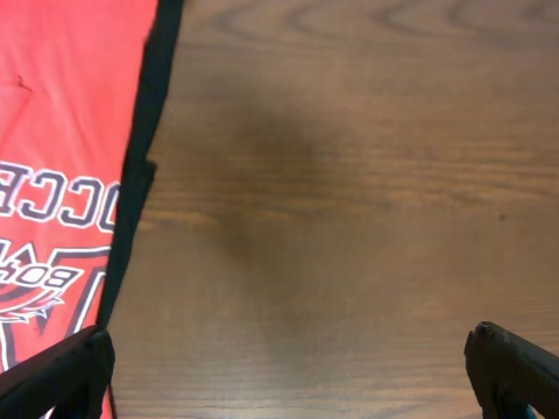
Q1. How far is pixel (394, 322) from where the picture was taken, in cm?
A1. The depth is 34.9 cm.

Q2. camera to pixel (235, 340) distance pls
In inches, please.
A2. The depth is 13.5 in.

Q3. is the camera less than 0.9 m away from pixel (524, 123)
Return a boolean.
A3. True

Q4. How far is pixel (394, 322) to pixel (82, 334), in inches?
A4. It's about 12.3 in.

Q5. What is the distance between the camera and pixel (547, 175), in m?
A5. I'd say 0.399 m.

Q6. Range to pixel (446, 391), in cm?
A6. Roughly 33.0 cm.

